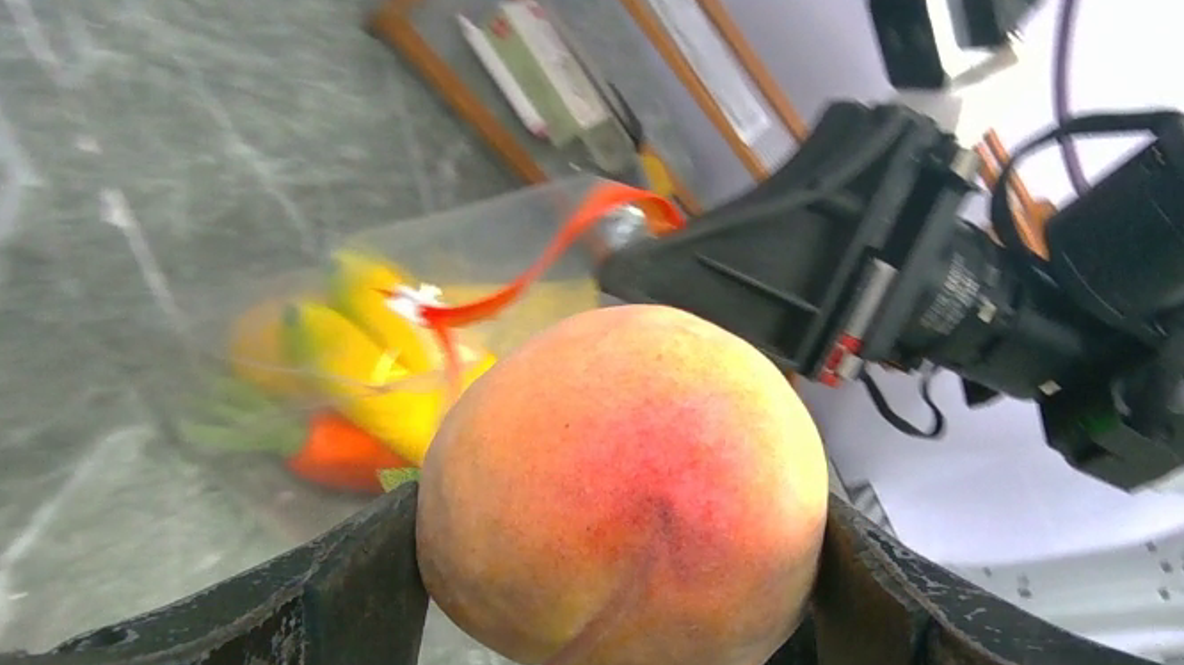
Compared to 10 cm, is the food at (623, 488) wider? Yes or no? no
Give the depth of the food at (623, 488) relative to the camera. (in centimeters) 11.0 cm
